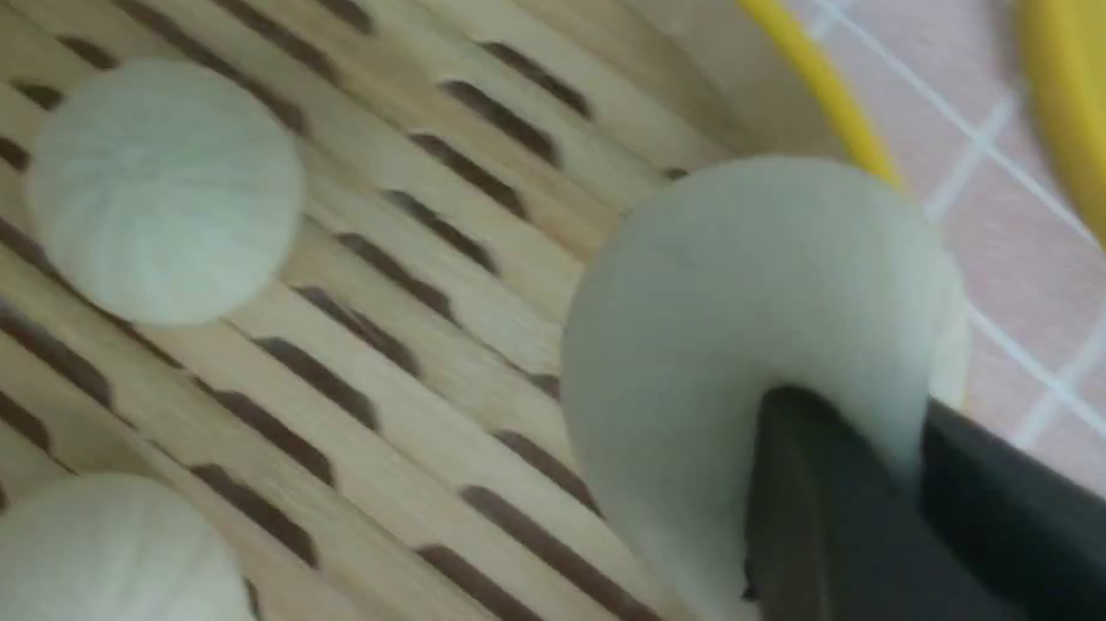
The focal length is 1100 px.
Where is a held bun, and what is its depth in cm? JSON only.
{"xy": [736, 318], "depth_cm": 10.7}
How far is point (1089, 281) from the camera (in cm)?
27.2
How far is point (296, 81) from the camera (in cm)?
24.1
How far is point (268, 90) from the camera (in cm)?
24.0
